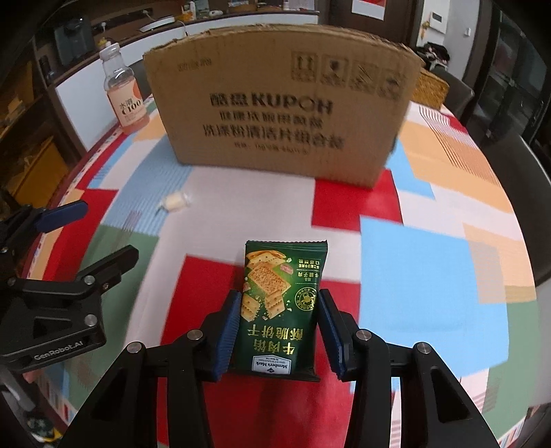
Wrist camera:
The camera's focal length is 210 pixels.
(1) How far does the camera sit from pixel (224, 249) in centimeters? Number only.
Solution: 18.3
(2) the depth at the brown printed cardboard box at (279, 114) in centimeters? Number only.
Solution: 15.8
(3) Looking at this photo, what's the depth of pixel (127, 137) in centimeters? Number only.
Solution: 30.2
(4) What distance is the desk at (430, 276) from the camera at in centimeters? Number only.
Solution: 16.5
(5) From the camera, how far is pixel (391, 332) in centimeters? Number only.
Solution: 14.3
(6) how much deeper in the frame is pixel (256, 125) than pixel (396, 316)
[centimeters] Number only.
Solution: 2.4
